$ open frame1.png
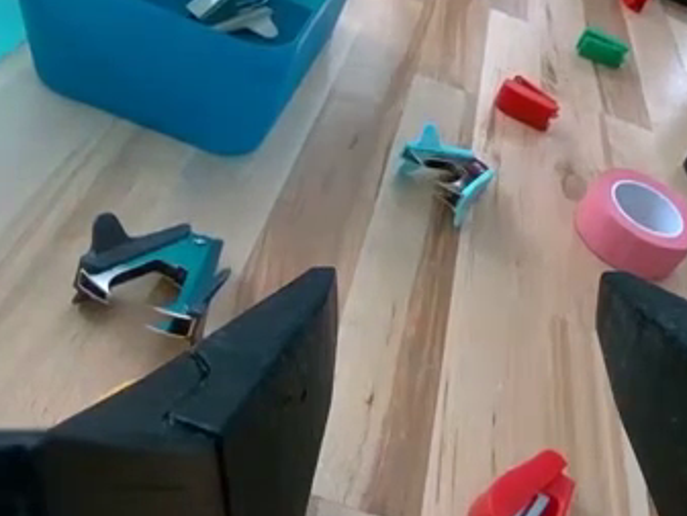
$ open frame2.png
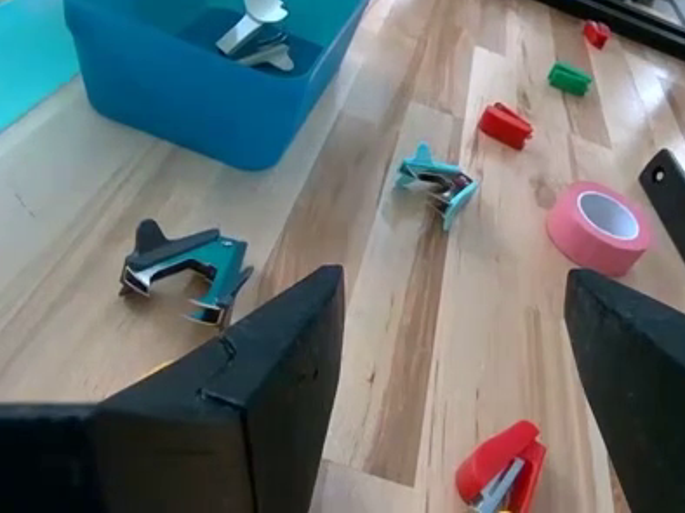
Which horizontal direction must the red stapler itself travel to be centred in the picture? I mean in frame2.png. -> Left.
